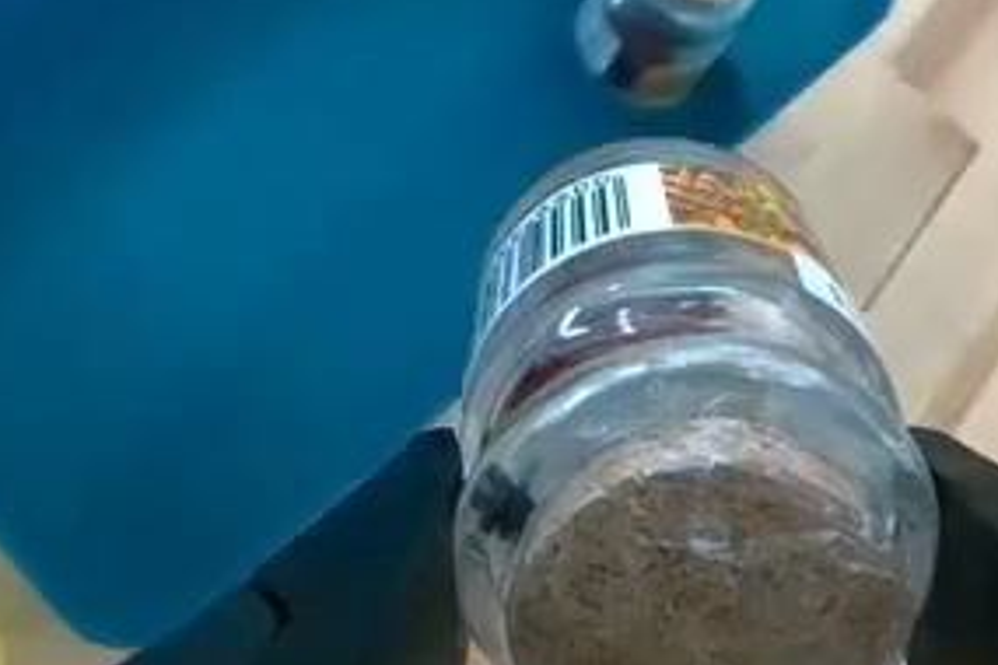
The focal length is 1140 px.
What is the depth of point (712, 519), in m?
0.083
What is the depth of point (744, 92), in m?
0.345
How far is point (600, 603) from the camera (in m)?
0.086
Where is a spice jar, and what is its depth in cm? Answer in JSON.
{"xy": [695, 502], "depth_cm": 8.3}
